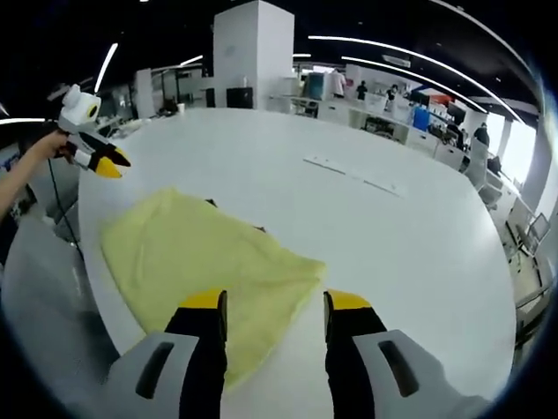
### Can you tell how far the garment near column 191, row 258 is from the camera?
Roughly 0.238 metres.

### What is the distance between the garment near column 191, row 258 and the table near column 394, row 245, measured point to point?
Roughly 0.321 metres.

### I need the depth offset of the spot at pixel column 351, row 115 relative to the spot at pixel column 351, row 156, please.
Roughly 1.583 metres.

### For my depth test, please say which of the table near column 394, row 245 and the spot at pixel column 151, row 324 is the farther object.
The table near column 394, row 245.

### ok so the spot at pixel column 128, row 250 and the thin pale strip near column 354, row 176, which one is further away from the camera in this shot
The thin pale strip near column 354, row 176.

### Is the spot at pixel column 245, row 202 more in the foreground than the spot at pixel column 230, row 257? True or false?
False.

### Please report the distance between the lens and the spot at pixel column 332, row 205.
Roughly 0.349 metres.

